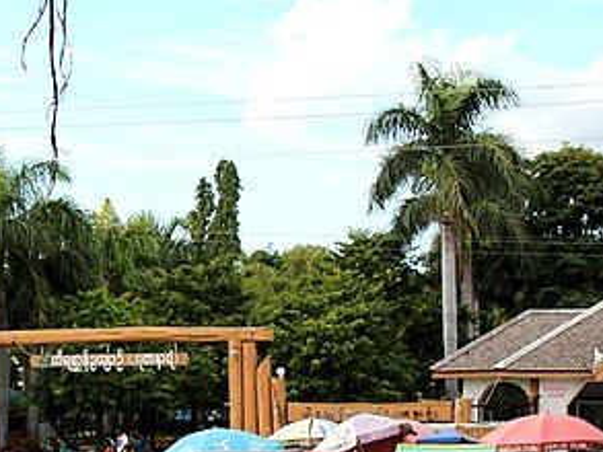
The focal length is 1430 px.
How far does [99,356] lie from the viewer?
33.6m

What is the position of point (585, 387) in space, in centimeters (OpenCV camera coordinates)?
(735, 419, 3712)

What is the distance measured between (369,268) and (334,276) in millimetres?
6168

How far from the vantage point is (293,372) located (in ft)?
143

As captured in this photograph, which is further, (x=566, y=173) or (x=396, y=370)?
(x=566, y=173)

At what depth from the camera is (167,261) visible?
61.5m

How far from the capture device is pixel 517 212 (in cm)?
4439

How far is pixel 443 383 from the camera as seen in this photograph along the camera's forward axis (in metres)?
51.7

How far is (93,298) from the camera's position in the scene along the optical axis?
1966 inches

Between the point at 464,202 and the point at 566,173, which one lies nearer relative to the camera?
the point at 464,202

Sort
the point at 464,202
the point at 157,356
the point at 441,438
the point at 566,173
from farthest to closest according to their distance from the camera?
the point at 566,173, the point at 464,202, the point at 157,356, the point at 441,438

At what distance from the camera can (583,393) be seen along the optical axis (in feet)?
123

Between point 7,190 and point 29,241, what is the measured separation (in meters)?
1.96

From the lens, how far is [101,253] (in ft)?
161

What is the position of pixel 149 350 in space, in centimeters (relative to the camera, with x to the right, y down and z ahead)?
(-516, 422, 4814)

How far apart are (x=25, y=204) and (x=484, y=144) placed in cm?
1452

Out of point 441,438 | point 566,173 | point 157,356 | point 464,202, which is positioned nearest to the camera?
point 441,438

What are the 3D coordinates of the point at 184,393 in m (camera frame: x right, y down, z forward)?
(-3.87, 5.52, 46.74)

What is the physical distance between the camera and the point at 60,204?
45403 millimetres

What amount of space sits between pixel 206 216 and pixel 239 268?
55.4 ft

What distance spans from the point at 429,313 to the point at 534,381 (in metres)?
18.1

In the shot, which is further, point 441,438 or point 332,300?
point 332,300

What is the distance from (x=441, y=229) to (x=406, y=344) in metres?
10.7
